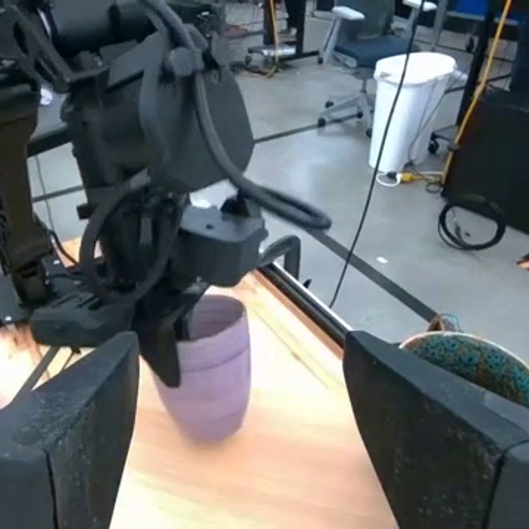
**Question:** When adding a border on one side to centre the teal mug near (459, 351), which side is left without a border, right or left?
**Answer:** left

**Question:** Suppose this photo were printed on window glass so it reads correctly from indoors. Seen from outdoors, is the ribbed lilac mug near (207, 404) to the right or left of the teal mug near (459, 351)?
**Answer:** right

